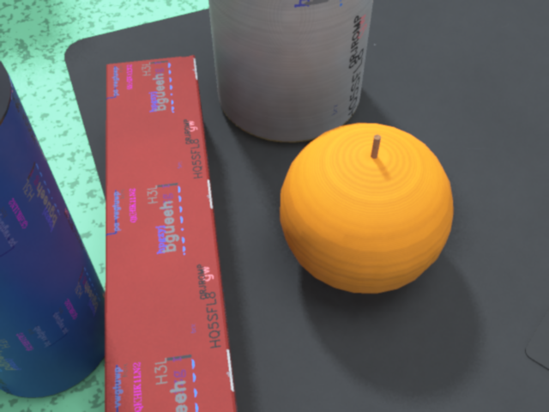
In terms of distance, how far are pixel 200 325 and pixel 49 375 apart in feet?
0.201

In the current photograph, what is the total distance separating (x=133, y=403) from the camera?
0.201m

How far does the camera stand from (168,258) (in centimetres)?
23.2

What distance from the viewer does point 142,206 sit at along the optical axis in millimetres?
246

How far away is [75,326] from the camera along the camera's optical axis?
0.223m

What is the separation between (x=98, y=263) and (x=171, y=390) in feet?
0.320

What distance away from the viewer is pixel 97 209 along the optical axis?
301mm

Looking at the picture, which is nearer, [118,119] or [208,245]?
[208,245]

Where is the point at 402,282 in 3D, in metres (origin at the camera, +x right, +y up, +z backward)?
(0.048, -0.029, -0.244)

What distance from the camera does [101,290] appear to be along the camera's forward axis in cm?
24.5

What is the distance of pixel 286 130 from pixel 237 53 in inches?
1.80

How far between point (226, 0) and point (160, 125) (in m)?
0.058

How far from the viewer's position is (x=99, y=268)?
282mm

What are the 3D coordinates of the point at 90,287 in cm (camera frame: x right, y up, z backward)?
(-6.4, -2.9, -22.7)

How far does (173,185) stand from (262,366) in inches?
3.08

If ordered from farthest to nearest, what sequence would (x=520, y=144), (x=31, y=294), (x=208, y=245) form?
1. (x=520, y=144)
2. (x=208, y=245)
3. (x=31, y=294)

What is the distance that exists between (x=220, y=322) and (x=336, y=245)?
0.163 feet

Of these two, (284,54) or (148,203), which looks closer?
(148,203)

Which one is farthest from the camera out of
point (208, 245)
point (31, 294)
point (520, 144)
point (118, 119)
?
point (520, 144)

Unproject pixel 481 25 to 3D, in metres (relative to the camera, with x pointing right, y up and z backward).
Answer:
(0.120, 0.104, -0.376)

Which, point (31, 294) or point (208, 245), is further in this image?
point (208, 245)

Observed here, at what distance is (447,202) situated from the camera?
0.790ft

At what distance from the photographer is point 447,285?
27.4cm
